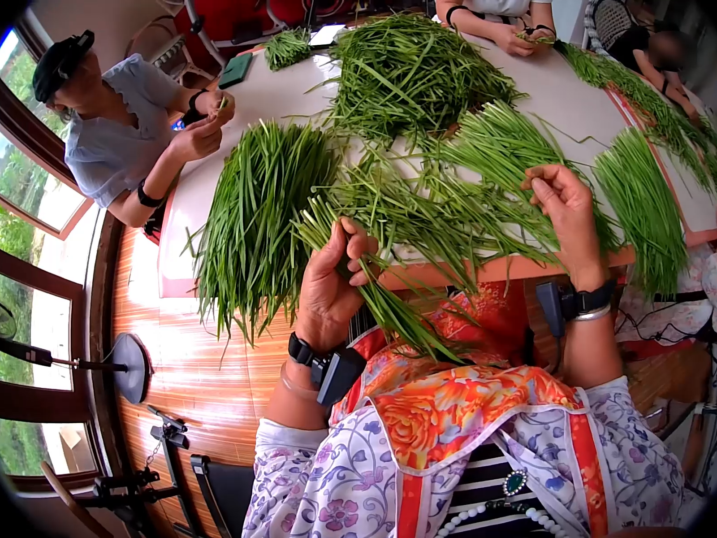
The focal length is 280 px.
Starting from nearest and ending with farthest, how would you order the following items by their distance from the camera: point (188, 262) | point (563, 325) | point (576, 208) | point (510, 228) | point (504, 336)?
point (576, 208)
point (563, 325)
point (510, 228)
point (188, 262)
point (504, 336)

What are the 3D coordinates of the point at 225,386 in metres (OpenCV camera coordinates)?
(-0.628, 0.560, 1.102)

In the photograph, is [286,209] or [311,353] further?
[286,209]

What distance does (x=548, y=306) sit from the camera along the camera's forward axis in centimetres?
26.9

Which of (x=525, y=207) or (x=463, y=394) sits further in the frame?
(x=525, y=207)

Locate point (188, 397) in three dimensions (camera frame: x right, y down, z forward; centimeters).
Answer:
(-86.4, 66.1, 108.4)

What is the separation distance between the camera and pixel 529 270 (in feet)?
1.151

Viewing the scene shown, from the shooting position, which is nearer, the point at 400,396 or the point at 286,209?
the point at 400,396

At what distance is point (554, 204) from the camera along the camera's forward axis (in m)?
0.240

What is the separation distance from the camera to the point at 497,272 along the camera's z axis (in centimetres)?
35.8

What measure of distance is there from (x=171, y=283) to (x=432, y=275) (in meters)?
0.453

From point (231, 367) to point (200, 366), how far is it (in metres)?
0.182

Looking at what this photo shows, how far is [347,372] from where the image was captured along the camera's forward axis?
26.9cm

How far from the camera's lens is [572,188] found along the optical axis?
22.6cm

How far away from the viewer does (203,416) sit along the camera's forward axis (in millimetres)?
1069

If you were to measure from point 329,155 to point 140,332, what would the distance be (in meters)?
1.670

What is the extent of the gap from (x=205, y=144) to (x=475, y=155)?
0.490 meters

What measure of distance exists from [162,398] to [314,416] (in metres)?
1.372

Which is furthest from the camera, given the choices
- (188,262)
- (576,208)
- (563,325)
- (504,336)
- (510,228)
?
(504,336)

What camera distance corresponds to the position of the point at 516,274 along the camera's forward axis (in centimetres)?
35.3

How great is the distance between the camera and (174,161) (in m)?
0.423

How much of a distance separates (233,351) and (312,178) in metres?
1.026

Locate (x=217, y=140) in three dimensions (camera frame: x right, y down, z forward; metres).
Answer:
(-0.280, -0.249, 0.445)
